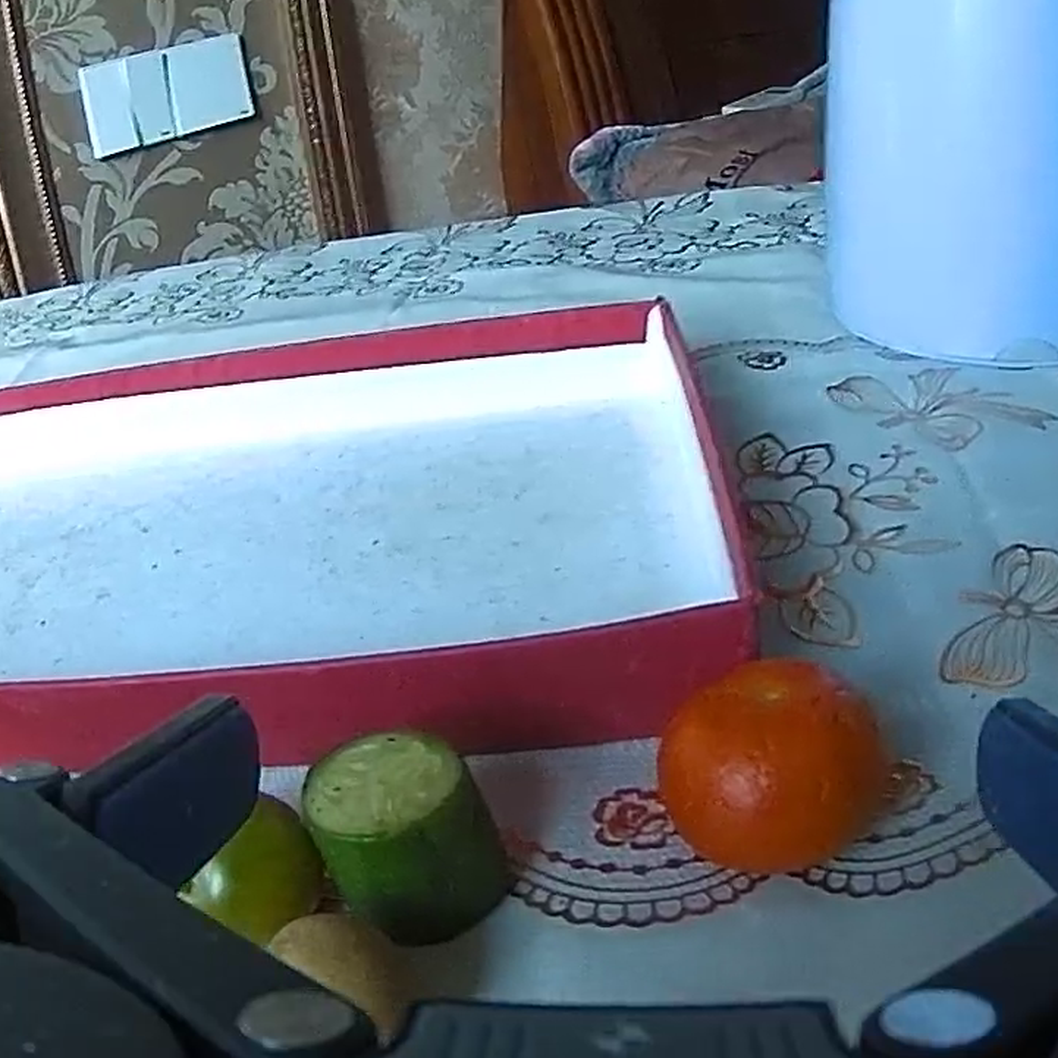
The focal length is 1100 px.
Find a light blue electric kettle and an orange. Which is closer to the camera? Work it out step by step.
Light blue electric kettle: at (1013, 156), depth: about 37.8 cm
Orange: at (776, 757), depth: about 18.7 cm
Depths: 18.7 < 37.8
Closer to the camera: orange
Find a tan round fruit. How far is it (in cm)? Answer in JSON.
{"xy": [336, 950], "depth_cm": 16.0}
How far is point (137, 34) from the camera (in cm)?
93.7
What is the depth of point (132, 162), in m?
0.971
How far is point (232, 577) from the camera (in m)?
0.312
